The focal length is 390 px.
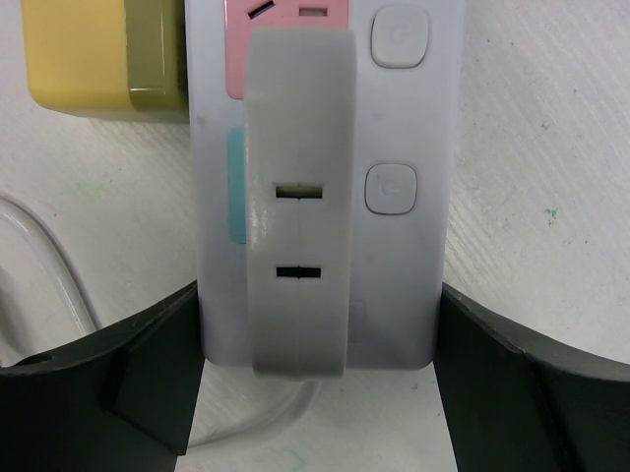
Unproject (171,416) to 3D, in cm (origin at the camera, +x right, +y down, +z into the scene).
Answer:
(-4.2, 4.9, 10.7)

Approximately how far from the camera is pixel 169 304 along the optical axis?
0.376 feet

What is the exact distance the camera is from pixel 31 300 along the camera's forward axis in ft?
0.48

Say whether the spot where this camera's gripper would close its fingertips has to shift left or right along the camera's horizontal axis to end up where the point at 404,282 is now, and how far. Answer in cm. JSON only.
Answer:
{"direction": "right", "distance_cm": 2.6}

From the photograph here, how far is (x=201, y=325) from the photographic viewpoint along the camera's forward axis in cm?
12.2

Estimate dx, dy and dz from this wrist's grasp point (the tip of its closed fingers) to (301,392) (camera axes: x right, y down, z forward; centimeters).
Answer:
(-0.7, 4.3, 0.6)

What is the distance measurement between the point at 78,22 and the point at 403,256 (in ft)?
0.36

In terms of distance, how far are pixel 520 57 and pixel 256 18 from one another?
8.5cm

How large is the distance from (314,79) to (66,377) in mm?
75

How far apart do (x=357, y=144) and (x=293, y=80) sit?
28mm

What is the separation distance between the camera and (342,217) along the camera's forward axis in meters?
0.09

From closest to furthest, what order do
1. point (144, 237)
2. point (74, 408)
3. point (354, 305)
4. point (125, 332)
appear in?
point (74, 408), point (125, 332), point (354, 305), point (144, 237)

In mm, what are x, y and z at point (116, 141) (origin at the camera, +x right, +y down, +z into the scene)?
(-70, -34, 130)

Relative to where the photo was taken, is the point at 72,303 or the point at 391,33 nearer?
the point at 391,33

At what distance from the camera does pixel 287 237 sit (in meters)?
0.09

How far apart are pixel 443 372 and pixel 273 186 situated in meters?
0.08

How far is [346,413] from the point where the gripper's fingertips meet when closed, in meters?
0.05

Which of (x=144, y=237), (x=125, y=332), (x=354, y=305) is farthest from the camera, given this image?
(x=144, y=237)

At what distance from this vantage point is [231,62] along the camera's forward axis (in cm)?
10.4

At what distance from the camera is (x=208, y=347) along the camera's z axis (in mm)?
121

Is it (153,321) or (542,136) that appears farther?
(542,136)

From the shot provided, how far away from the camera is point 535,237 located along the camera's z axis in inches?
5.48

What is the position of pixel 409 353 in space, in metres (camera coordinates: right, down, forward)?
(0.027, 0.035, 0.121)

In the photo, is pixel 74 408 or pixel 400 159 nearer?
pixel 74 408

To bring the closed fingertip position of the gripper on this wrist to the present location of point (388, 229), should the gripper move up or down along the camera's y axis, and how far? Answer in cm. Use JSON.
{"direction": "up", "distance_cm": 2.2}

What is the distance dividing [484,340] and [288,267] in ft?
0.17

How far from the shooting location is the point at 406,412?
157 millimetres
